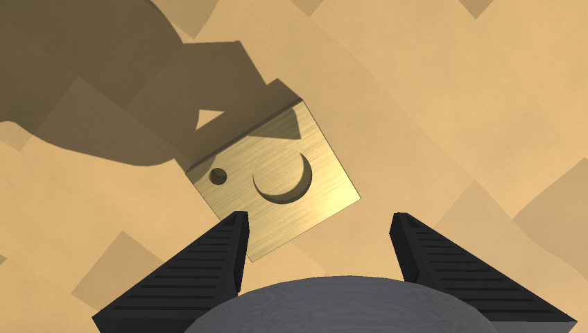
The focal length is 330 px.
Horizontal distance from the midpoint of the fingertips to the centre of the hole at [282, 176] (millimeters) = 12
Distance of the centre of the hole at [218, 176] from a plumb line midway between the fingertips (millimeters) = 42
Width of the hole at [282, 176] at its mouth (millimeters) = 28
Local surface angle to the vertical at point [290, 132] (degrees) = 90
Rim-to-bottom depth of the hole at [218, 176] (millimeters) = 14
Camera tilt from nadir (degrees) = 17
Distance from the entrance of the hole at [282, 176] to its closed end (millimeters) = 5
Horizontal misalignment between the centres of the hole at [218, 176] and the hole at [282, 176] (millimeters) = 30
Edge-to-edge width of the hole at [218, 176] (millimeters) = 8
